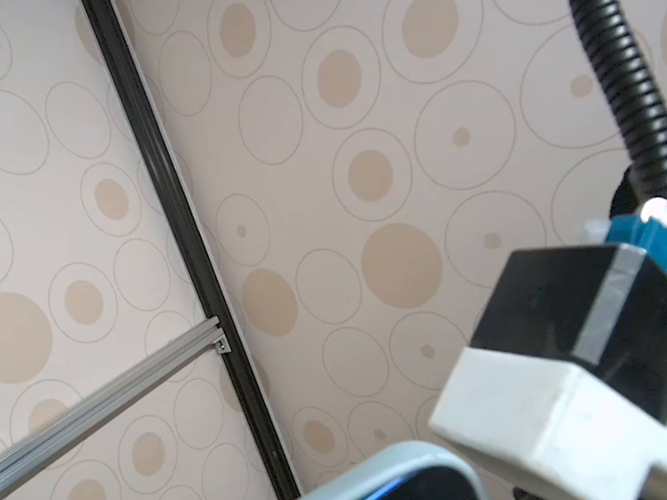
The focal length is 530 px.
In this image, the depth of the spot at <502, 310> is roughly 127 millimeters.
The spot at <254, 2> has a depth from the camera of 716 millimeters.
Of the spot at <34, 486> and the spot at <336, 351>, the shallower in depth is the spot at <34, 486>.
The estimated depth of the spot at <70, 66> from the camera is 762 millimeters.
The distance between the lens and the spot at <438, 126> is 645 millimeters.
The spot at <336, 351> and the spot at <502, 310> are 672 millimeters apart.
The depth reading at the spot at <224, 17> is 741 millimeters.
